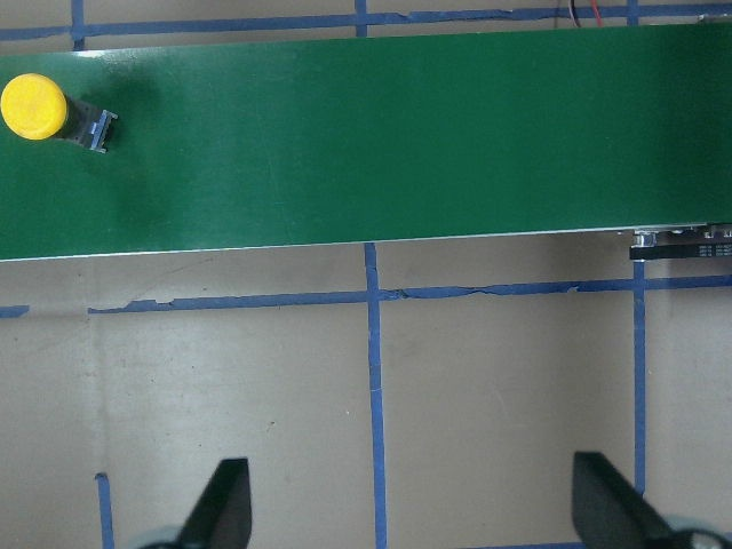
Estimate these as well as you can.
- Please give the three-axis offset from the jaws to the yellow button. No need to be exact.
- 9 inches left, 6 inches up and 7 inches forward.
